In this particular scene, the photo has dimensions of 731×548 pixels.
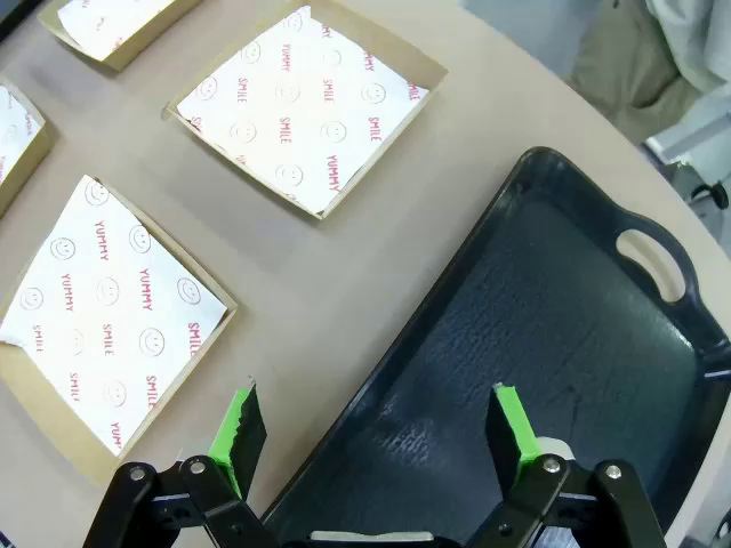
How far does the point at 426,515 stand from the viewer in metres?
0.23

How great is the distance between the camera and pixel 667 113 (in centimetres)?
58.4

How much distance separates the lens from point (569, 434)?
25.1cm

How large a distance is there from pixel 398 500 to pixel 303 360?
10.6 cm

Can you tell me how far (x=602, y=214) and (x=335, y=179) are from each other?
197 millimetres

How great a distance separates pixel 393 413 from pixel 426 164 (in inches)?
6.53

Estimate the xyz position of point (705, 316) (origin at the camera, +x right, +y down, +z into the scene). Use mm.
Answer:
(291, 29, 268)

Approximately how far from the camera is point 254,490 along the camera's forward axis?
0.738 feet

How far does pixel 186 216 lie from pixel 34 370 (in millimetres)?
157

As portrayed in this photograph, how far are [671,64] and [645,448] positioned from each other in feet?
2.13

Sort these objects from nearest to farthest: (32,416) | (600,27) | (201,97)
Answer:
(32,416), (201,97), (600,27)

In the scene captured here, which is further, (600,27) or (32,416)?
(600,27)

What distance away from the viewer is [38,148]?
0.749 ft

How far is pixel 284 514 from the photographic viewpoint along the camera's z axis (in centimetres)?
21.3

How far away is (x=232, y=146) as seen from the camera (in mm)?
259

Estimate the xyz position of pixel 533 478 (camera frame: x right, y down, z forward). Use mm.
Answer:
(39, 45, 82)

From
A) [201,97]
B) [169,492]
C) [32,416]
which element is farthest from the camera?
[201,97]

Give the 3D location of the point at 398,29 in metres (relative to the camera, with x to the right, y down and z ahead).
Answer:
(0.026, -0.209, 0.294)

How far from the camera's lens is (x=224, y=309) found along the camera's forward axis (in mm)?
236

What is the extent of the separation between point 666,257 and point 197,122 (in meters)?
0.39

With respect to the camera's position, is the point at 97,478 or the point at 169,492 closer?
the point at 169,492

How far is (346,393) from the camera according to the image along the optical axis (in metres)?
0.24

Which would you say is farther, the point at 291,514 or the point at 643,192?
the point at 643,192
